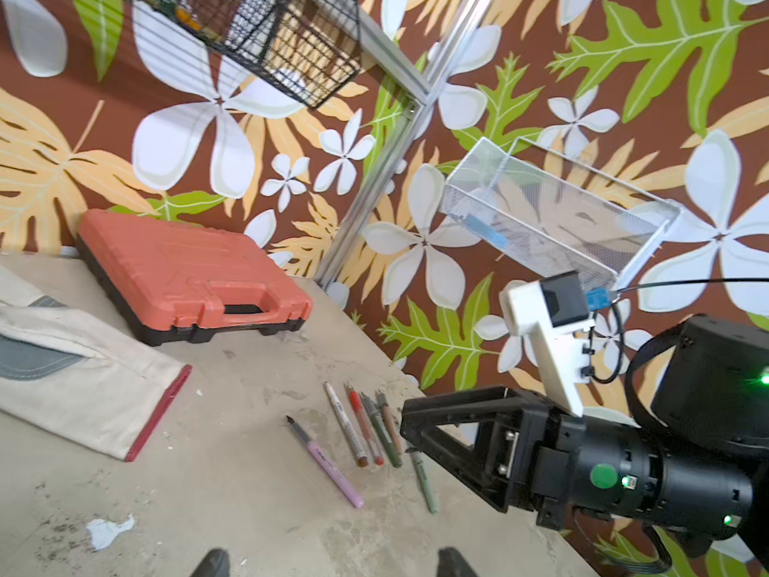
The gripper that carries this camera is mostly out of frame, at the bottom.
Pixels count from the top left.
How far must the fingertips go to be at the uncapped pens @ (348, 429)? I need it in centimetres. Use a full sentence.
Measured from the fingertips, the uncapped pens @ (348, 429) are 40.9 centimetres away.
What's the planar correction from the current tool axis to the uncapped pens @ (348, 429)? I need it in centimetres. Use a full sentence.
It's 2.0 centimetres to the right and 22.6 centimetres down in the gripper's frame.
